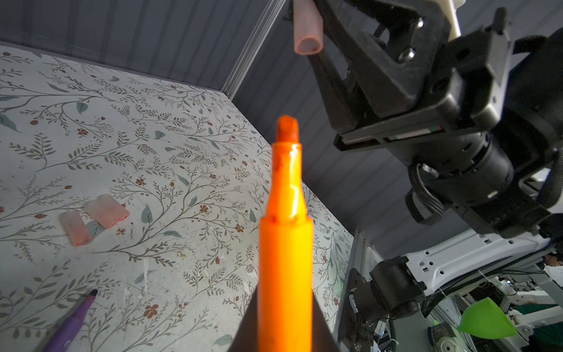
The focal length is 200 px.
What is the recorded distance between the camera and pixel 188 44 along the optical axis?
1.927 feet

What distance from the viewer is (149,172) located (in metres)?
0.340

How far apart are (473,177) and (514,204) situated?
0.186ft

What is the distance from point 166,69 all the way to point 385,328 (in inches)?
34.42

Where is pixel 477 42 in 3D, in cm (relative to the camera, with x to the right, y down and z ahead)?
(9.5, -6.1, 9.6)

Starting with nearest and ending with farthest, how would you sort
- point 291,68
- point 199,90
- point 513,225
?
point 513,225
point 199,90
point 291,68

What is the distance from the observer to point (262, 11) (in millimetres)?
690

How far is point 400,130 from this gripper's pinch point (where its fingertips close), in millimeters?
105

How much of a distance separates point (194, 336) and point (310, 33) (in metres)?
0.303

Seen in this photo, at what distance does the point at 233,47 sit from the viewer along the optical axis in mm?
709

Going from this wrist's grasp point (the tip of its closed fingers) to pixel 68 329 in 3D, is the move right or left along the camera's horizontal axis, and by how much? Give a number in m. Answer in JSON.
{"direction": "left", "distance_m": 0.186}

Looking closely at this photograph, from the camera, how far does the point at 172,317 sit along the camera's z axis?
0.762ft

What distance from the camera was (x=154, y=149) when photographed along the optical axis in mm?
379

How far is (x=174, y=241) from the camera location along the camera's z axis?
290 millimetres

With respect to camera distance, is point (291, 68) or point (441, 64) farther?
point (291, 68)

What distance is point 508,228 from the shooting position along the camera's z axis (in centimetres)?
17.2

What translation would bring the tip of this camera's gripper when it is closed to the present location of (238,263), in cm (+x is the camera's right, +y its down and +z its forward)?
(-7.2, 8.7, 24.0)

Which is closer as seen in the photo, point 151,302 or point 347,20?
point 347,20

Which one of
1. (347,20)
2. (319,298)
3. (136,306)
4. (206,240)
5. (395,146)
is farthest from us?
(319,298)

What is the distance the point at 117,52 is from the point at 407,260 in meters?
0.781

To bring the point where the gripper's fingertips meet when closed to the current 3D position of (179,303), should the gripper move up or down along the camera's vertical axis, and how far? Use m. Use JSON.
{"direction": "down", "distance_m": 0.097}

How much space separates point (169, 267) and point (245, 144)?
0.409 meters

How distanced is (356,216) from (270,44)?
0.669 m

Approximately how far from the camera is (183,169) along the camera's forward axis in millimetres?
392

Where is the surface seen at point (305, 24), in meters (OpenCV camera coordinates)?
(0.012, -0.072, 0.100)

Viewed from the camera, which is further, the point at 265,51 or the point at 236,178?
the point at 265,51

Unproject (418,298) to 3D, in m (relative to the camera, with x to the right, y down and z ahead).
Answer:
(0.245, 0.206, 0.354)
